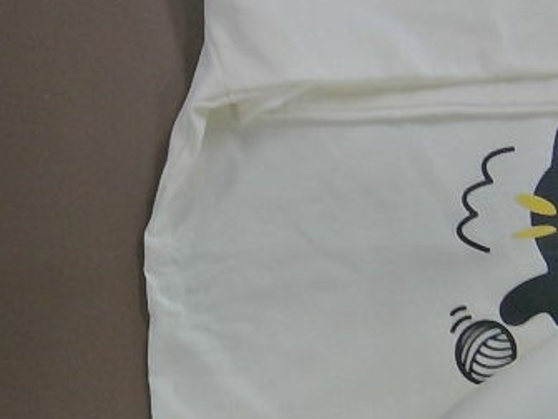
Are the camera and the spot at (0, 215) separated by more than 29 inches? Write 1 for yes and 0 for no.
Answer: 0
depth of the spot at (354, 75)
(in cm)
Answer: The camera sees the spot at (354, 75) at a depth of 36.2 centimeters.
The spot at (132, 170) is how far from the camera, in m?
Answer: From where the picture was taken, the spot at (132, 170) is about 0.346 meters away.
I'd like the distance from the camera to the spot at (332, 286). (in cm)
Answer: Seen from the camera, the spot at (332, 286) lies at a depth of 35.2 centimeters.
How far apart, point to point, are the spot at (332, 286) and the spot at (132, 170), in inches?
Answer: The spot at (332, 286) and the spot at (132, 170) are 4.1 inches apart.
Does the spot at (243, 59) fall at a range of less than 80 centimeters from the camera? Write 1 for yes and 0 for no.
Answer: 1
